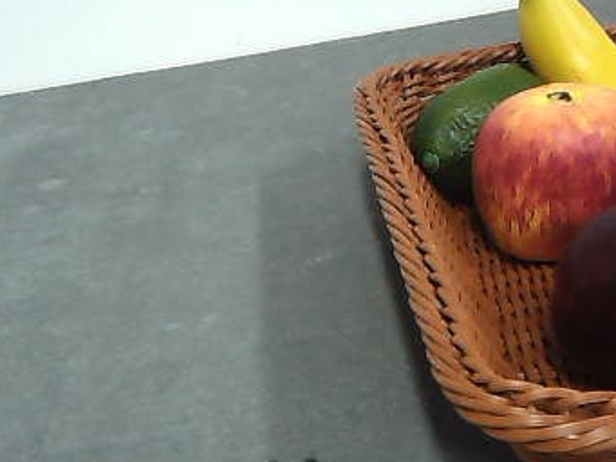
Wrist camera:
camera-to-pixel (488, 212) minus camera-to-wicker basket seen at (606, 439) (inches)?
~5.9 in
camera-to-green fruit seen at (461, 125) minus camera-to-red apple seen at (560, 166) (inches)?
~2.6 in
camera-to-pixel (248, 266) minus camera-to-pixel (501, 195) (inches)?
~2.9 in
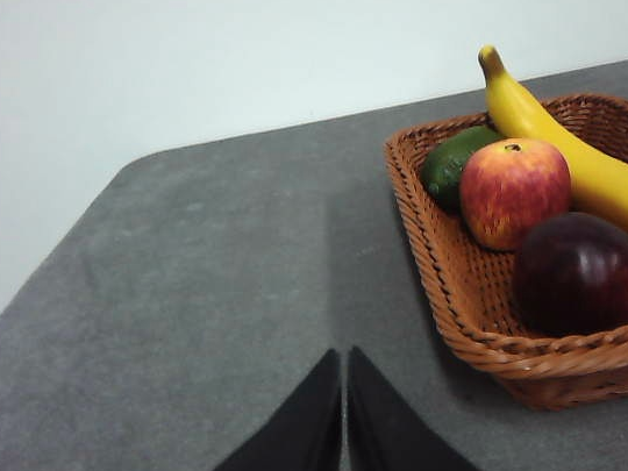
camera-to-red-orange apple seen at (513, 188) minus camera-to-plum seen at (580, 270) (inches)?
~2.8 in
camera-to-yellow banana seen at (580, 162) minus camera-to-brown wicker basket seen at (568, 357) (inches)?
~6.2 in
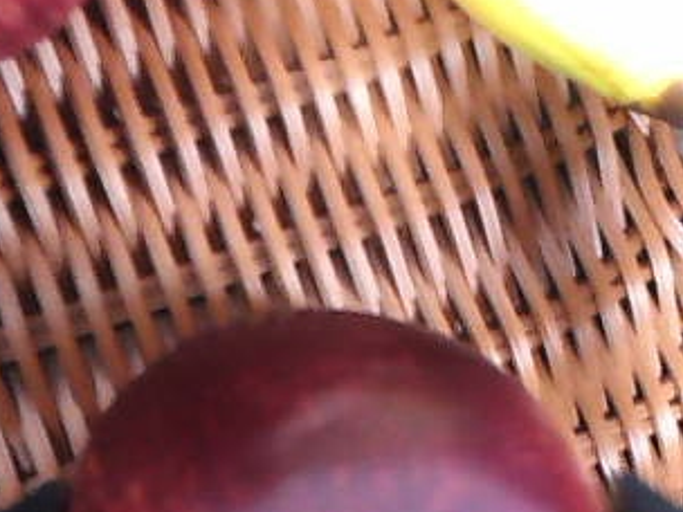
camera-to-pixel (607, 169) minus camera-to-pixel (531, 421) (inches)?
~2.1 in
